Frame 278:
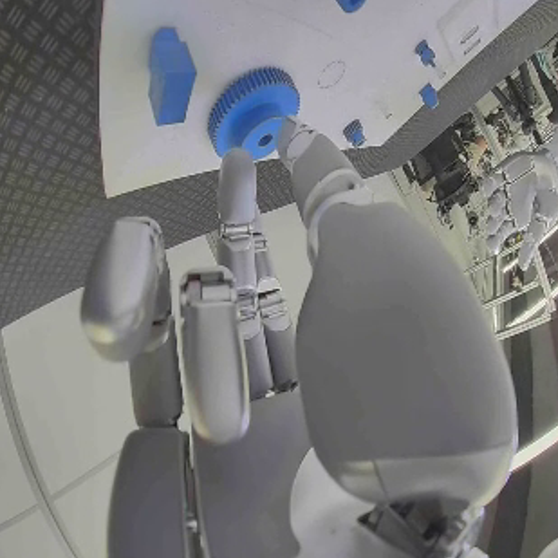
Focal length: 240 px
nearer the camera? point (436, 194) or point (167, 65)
point (167, 65)
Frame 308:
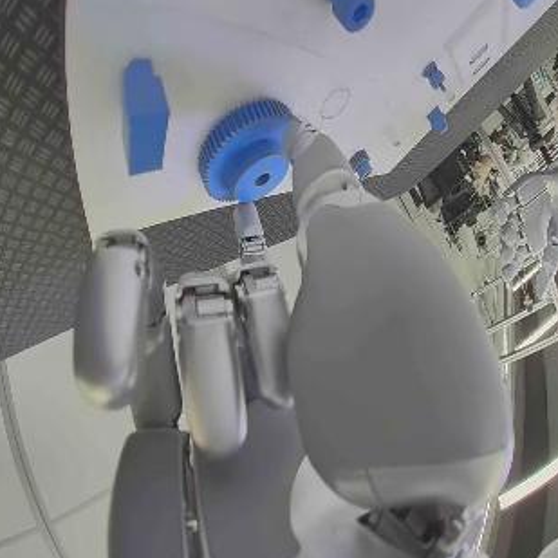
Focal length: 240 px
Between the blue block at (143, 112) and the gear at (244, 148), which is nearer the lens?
blue block
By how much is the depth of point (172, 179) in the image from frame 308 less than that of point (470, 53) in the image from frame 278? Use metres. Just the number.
0.061
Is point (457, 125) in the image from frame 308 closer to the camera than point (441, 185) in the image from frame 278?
yep
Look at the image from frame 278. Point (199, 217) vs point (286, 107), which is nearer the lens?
point (286, 107)
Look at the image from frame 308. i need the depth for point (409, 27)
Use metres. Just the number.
0.100
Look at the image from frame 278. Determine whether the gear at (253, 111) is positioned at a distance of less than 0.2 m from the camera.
yep
